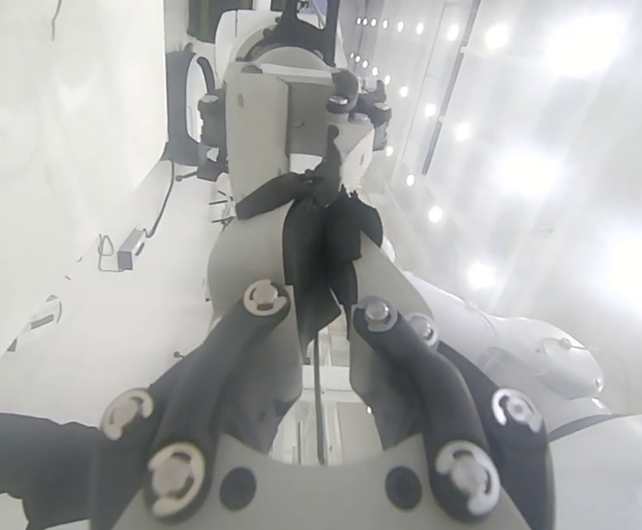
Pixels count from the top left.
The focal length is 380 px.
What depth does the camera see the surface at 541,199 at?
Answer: It's about 491.2cm away.
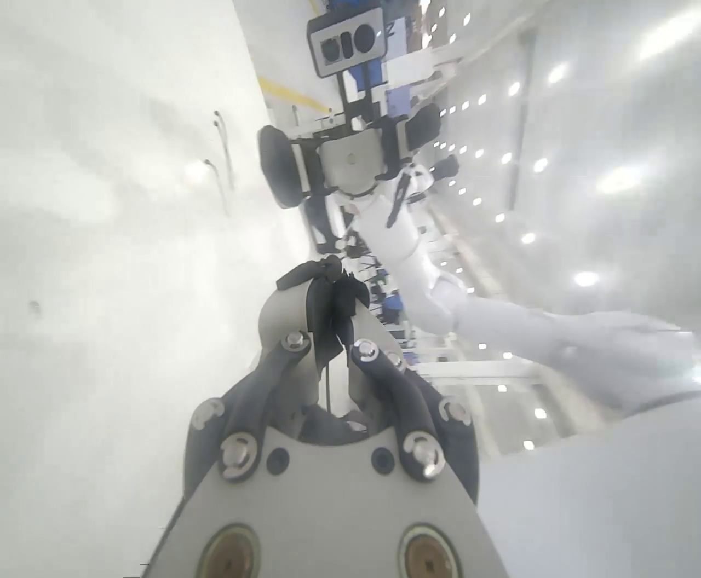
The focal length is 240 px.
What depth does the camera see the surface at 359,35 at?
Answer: It's about 20.8cm away.
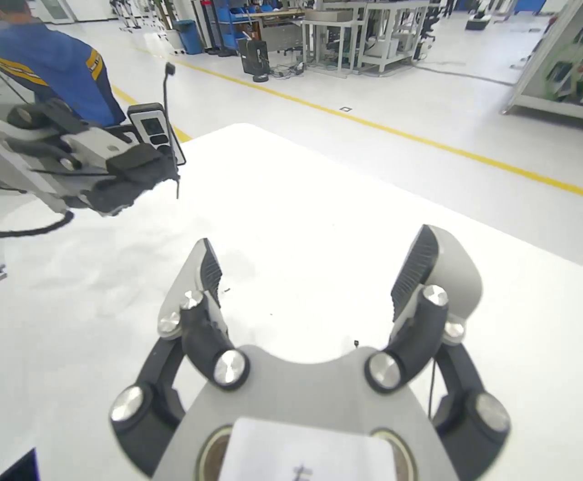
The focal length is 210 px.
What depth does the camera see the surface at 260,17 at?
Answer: It's about 317.2cm away.
